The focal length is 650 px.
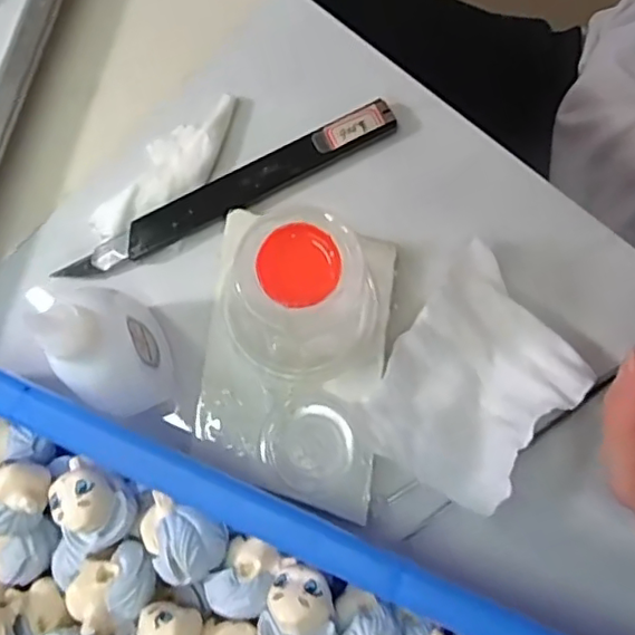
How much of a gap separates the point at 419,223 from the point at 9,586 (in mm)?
202

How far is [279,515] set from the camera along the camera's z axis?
0.645 feet

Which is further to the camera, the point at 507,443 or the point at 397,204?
the point at 397,204

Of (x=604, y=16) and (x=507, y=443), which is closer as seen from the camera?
(x=507, y=443)

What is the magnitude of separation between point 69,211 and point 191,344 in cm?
7.6

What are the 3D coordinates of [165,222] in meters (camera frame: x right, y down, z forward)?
(-0.061, -0.038, 0.262)

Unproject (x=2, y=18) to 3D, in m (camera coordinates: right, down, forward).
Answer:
(-0.141, -0.134, 0.286)

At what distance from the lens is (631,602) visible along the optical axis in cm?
24.8

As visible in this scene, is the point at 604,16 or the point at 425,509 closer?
the point at 425,509

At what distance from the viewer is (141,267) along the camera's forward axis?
0.266 meters

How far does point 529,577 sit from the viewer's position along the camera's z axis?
24.6 centimetres

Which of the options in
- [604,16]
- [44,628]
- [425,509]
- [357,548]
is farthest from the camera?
[604,16]

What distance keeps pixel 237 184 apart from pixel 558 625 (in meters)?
0.203

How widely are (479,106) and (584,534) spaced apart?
1.015 feet

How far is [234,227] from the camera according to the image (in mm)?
260

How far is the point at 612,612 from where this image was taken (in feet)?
0.801

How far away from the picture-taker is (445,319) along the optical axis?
0.837ft

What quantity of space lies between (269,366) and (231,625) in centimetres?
8.9

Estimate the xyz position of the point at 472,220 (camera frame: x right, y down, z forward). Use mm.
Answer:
(65, -41, 274)

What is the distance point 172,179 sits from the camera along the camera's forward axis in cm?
26.5

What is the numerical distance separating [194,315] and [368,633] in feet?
0.433

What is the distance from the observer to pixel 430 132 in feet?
0.914

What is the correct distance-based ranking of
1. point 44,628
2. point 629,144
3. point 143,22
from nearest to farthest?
point 44,628 < point 143,22 < point 629,144
